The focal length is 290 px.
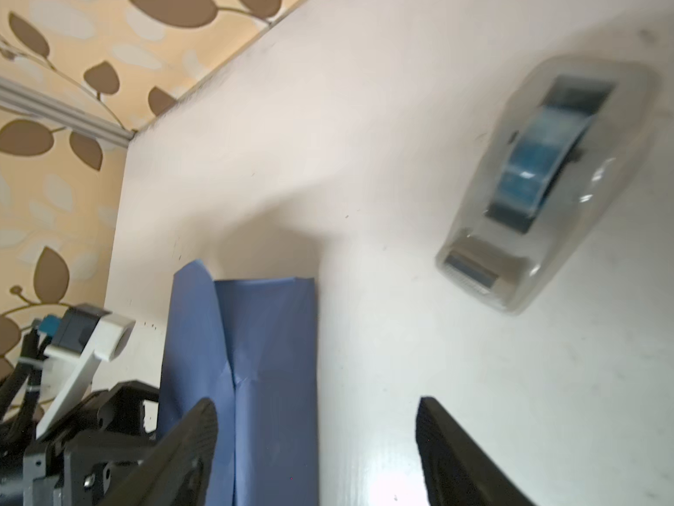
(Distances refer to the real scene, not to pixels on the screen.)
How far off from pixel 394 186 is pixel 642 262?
14.1cm

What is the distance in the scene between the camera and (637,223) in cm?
15.4

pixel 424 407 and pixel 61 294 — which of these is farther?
pixel 61 294

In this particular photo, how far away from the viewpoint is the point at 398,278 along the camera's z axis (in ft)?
0.72

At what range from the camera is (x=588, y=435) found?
6.05 inches

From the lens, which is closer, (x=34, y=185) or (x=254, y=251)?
(x=254, y=251)

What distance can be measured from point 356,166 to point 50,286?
711 millimetres

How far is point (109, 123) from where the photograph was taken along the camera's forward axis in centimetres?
63.5

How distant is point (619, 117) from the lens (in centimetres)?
12.6

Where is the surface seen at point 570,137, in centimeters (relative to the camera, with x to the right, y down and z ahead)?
(9.8, -4.6, 13.0)

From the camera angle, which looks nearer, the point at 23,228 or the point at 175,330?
the point at 175,330

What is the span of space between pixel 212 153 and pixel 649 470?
47.2 cm

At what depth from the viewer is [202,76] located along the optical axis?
0.49 meters

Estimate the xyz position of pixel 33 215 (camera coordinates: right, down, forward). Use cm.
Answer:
(-62.8, -7.3, 55.4)

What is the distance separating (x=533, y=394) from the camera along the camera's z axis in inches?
6.59

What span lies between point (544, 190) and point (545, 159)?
0.01 m

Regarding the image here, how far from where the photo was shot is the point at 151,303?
1.495ft
